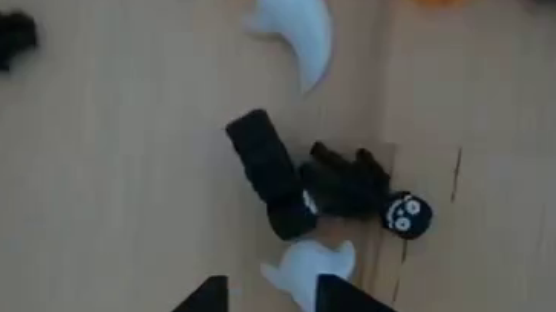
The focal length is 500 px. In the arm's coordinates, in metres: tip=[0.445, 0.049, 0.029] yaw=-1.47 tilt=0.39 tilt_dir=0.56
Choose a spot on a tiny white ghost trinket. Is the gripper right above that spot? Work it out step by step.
Tiny white ghost trinket: pixel (305, 269)
Where the gripper would land: (277, 278)
Offset right in the image ≈ 0.007 m
Offset up in the image ≈ 0.003 m
Image right, in the arm's axes = (cos(yaw), sin(yaw)) = (cos(-1.47), sin(-1.47)) = (0.101, -0.995)
Image up, in the arm's axes = (-sin(yaw), cos(yaw)) = (0.995, 0.101)
Move = offset right · image right + offset up · image up = 0.007 · (0.101, -0.995) + 0.003 · (0.995, 0.101) = (0.004, -0.007) m
Goal = tip + move = (0.445, 0.049) + (0.004, -0.007) = (0.449, 0.042) m
Distance to move = √(0.004² + (-0.007)²) = 0.008 m
Lined up (within 0.02 m)? 0.008 < 0.02, so yes
